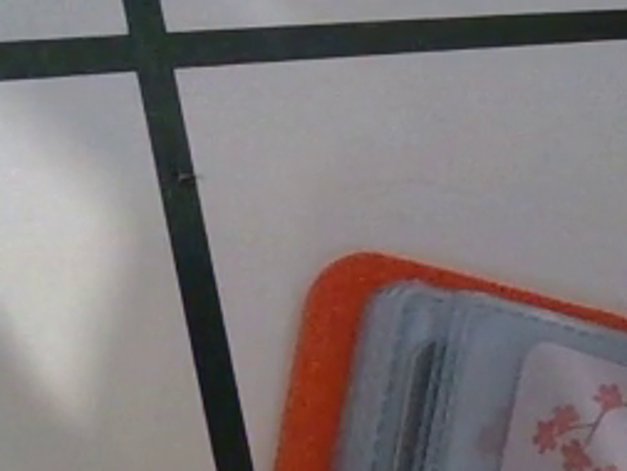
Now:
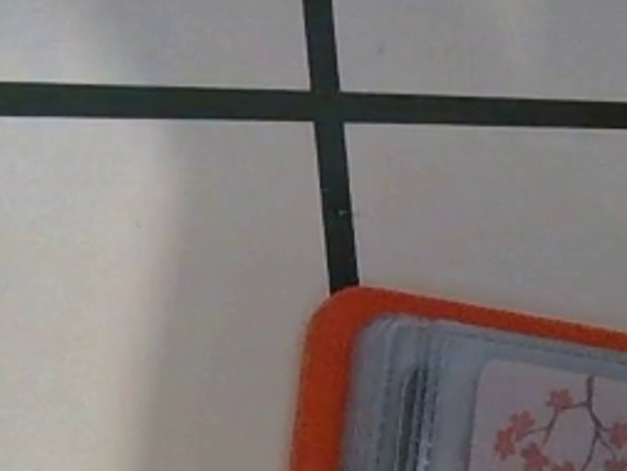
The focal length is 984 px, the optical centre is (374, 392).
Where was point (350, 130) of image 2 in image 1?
[182, 77]
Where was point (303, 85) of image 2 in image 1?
[119, 28]
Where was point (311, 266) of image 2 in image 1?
[152, 247]
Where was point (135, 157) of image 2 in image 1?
out of view
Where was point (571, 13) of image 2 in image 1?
out of view
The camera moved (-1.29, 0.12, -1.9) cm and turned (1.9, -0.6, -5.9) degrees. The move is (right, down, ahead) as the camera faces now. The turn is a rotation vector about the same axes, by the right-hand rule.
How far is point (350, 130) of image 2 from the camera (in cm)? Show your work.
Same point in image 1: (182, 77)
Lens distortion: small
Corrected for the turn = (182, 77) rotated by (-1.9, 0.6, 5.9) degrees = (226, 96)
Shift in x = 226 - 350 = -124 px
Pixels from centre = 226 - 374 = -148 px
Depth = (focal length * move right - pixels from centre * move ahead) / shift = (984 * (-1.29) - (-148) * (-1.9)) / (-124) = (-1269.36 - 281.2) / (-124) = -1550.56 / (-124) = 12.5 cm
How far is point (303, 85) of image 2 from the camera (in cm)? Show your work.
Same point in image 1: (119, 28)
Lens distortion: small
Corrected for the turn = (119, 28) rotated by (-1.9, 0.6, 5.9) degrees = (169, 42)
Shift in x = 169 - 303 = -134 px
Pixels from centre = 169 - 374 = -205 px
Depth = (focal length * move right - pixels from centre * move ahead) / shift = (984 * (-1.29) - (-205) * (-1.9)) / (-134) = (-1269.36 - 389.5) / (-134) = -1658.86 / (-134) = 12.4 cm
